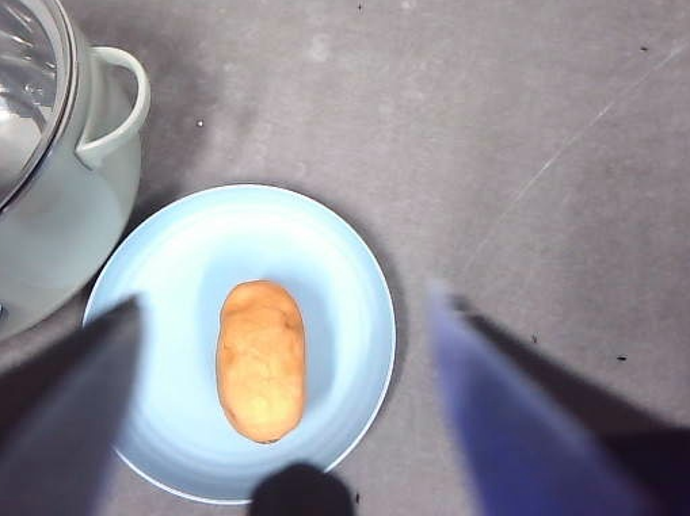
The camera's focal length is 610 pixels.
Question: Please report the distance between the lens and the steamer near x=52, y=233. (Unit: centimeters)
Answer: 34.3 centimeters

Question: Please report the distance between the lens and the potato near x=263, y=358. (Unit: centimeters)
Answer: 34.5 centimeters

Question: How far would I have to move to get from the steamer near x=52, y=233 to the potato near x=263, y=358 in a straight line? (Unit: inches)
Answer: 5.4 inches

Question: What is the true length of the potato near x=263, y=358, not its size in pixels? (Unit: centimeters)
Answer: 9.3 centimeters

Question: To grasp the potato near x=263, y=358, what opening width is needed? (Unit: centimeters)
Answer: 5.2 centimeters

